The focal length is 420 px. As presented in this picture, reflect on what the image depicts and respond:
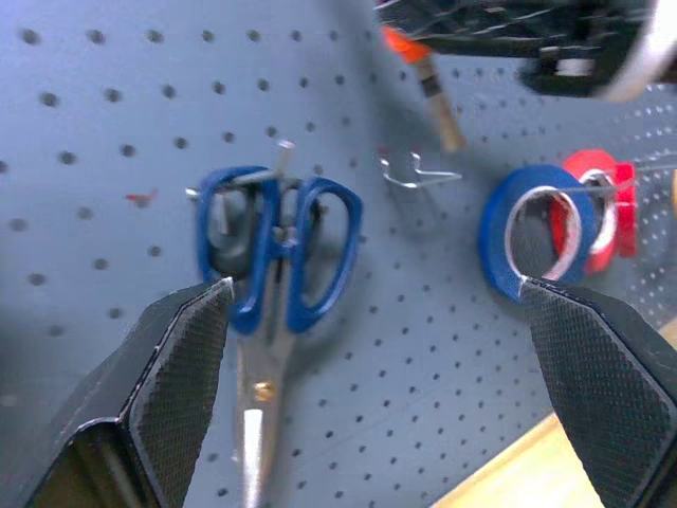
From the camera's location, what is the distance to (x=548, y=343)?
93 mm

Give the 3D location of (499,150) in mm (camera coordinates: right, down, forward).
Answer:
(126, -83, 326)

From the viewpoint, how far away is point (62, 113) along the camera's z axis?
0.184 m

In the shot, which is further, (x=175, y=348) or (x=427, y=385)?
(x=427, y=385)

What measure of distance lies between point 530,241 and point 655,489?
1.031 ft

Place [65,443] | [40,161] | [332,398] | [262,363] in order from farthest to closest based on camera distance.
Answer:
[332,398], [262,363], [40,161], [65,443]

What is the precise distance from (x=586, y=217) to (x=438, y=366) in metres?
0.180

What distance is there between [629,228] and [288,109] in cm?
34.2

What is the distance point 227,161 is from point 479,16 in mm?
137

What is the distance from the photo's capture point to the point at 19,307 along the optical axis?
0.617 feet

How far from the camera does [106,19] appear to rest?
187mm

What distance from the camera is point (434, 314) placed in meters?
0.318

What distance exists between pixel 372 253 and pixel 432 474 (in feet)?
0.683

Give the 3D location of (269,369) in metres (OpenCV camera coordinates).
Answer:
(-0.037, 0.061, 0.223)

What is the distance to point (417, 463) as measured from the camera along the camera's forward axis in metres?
0.339

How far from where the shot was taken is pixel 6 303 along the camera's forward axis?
18.5 cm

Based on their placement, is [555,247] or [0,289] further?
[555,247]

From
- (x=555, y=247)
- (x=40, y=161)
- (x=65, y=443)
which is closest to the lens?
(x=65, y=443)

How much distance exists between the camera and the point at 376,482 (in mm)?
319

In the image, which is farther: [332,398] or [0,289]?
[332,398]

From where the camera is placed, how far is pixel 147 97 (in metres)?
0.200

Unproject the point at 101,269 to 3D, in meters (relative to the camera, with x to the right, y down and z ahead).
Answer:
(-0.115, 0.006, 0.201)

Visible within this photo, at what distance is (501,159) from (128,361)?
0.322 m
